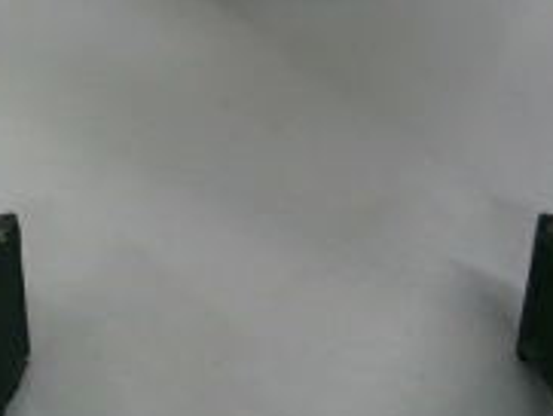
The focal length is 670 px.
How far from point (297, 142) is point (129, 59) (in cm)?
3.7

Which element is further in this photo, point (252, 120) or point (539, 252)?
point (252, 120)

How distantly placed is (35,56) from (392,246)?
77 millimetres

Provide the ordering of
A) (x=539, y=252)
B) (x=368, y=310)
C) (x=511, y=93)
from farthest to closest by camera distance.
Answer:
(x=511, y=93) → (x=368, y=310) → (x=539, y=252)

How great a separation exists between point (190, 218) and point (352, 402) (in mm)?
40

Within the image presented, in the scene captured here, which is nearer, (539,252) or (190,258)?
(539,252)

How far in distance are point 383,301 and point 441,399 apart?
0.056ft

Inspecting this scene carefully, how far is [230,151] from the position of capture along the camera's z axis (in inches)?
4.69

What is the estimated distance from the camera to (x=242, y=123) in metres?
0.12

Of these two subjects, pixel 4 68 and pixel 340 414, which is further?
pixel 4 68

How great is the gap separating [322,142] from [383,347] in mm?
38

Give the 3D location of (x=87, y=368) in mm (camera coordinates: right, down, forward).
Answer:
(-29, 25, 100)

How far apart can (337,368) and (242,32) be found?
68 mm

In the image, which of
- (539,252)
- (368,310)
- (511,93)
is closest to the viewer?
(539,252)

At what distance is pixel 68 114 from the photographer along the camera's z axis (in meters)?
0.12

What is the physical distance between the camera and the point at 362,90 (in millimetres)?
127

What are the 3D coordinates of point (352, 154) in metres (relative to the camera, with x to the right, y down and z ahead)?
(0.013, -0.010, 0.120)

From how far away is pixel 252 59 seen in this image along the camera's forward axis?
128 millimetres

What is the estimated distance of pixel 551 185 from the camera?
4.70 inches

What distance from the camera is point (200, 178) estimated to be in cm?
11.6

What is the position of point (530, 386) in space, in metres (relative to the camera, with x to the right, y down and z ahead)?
(0.036, 0.026, 0.099)

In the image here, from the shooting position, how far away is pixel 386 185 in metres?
0.12

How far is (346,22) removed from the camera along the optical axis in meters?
0.13
